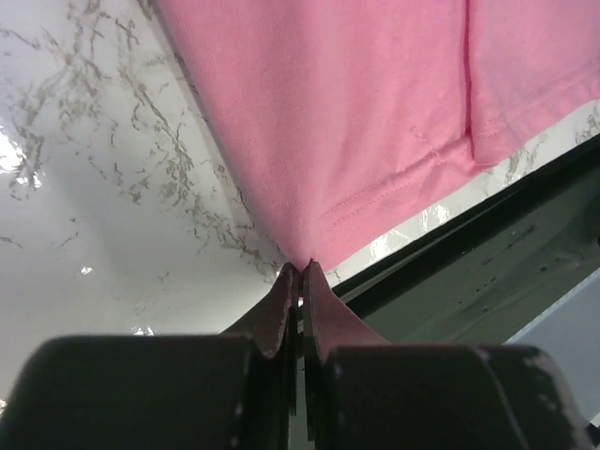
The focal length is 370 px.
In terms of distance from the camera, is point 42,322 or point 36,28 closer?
point 36,28

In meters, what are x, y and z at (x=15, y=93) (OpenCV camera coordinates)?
(-0.072, -0.033, 0.091)

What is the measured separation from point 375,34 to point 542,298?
0.26 meters

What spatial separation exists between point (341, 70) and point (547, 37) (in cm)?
11.6

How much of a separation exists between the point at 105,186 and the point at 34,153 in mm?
19

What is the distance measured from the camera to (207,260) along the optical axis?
0.14m

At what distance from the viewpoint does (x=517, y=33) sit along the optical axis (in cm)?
16.1

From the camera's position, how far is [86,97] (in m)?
0.10

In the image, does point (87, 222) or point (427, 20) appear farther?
point (427, 20)

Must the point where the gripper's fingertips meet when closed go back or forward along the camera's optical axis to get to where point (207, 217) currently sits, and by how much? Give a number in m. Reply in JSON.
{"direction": "back", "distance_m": 0.020}

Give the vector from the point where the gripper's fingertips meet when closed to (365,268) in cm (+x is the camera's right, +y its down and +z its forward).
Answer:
(3.1, 0.2, 3.3)

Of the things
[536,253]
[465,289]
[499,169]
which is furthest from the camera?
[536,253]

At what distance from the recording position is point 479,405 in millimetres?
30

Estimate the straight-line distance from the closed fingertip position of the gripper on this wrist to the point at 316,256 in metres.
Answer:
0.009

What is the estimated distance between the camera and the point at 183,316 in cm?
14.1

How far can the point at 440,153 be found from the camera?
16.5cm

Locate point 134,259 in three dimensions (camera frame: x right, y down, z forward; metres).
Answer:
(-0.057, 0.011, 0.122)

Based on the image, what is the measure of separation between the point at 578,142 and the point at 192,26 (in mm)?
245

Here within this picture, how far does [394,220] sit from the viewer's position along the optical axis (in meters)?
0.17

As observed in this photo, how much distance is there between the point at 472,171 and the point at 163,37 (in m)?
0.15

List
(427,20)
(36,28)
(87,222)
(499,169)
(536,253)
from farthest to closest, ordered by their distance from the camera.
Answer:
(536,253), (499,169), (427,20), (87,222), (36,28)

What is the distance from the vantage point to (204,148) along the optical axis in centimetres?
11.9

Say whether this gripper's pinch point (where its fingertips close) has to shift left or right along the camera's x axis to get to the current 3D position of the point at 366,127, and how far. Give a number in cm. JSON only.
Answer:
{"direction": "right", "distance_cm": 2.5}

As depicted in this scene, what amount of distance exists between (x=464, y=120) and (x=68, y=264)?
0.17 metres

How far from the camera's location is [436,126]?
15.9cm

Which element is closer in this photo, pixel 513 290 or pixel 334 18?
pixel 334 18

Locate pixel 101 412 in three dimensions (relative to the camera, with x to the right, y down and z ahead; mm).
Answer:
(-17, 15, 30)
